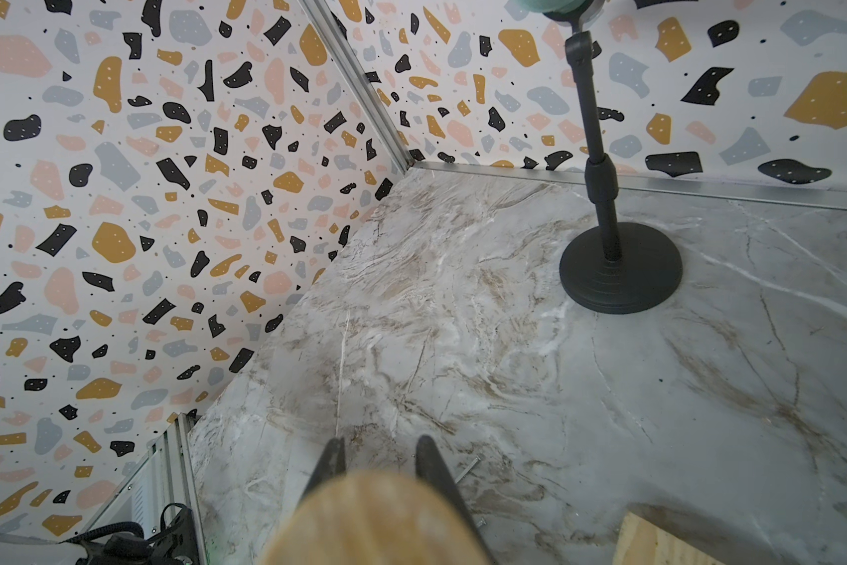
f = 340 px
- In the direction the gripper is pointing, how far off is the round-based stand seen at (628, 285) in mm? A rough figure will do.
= 251
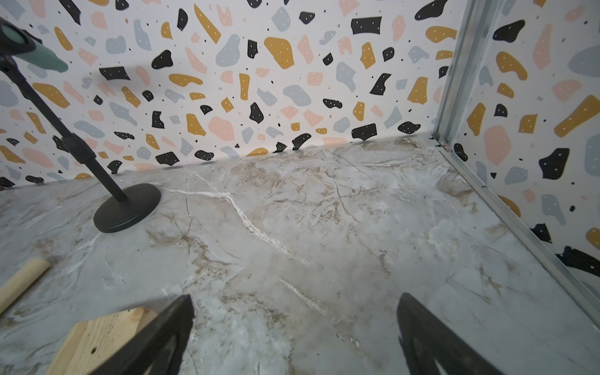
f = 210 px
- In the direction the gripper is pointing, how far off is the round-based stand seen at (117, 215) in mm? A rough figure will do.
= 255
